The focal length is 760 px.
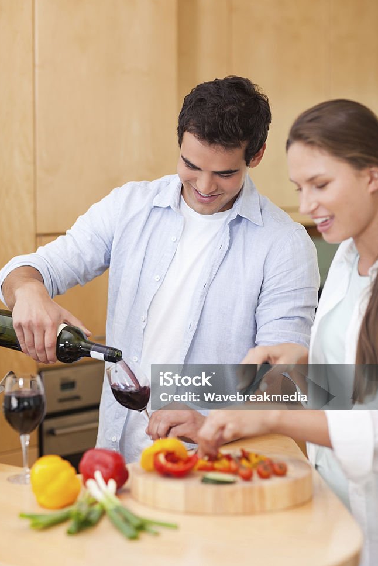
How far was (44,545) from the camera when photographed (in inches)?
40.1

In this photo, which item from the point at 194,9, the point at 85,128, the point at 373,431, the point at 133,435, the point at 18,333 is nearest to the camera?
the point at 373,431

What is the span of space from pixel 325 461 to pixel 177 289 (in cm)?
63

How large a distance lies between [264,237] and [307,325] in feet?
0.80

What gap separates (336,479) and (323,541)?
0.92 ft

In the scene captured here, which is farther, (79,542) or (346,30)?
(346,30)

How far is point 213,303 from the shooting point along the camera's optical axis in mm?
1816

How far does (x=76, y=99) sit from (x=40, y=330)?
139 cm

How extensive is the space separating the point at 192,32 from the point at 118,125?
69cm

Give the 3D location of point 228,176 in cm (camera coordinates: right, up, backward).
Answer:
(9, 24, -170)

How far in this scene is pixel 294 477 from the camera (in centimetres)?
116

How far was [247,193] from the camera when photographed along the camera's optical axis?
1847mm

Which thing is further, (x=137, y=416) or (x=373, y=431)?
(x=137, y=416)

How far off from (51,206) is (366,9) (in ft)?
6.91

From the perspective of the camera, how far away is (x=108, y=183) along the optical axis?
282 centimetres

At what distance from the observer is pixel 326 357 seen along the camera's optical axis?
128 cm

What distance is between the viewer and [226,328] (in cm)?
181

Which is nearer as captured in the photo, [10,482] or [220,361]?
[10,482]

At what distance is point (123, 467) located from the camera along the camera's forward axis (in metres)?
1.21

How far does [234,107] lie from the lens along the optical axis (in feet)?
5.49

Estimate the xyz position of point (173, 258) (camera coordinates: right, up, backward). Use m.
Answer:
(-0.04, 0.06, -1.87)

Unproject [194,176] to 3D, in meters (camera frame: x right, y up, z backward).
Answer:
(0.01, 0.24, -1.70)

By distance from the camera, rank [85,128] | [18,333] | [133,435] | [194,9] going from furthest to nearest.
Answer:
[194,9], [85,128], [133,435], [18,333]
